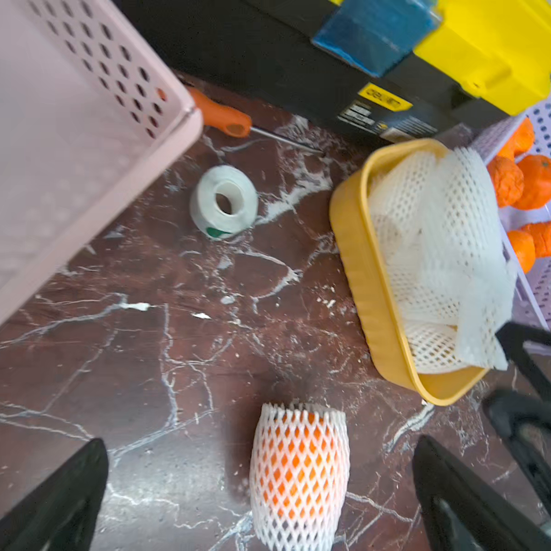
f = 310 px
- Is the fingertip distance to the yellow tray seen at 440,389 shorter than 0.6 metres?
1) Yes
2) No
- 1
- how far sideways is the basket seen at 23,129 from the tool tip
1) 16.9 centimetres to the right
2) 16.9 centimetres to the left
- 2
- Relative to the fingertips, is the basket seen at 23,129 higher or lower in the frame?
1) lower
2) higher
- 2
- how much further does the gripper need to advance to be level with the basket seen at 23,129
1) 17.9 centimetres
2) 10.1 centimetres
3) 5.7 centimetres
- 1
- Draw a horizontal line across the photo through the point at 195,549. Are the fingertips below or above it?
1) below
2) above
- 2
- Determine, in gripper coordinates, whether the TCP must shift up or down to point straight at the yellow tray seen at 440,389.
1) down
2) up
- 1
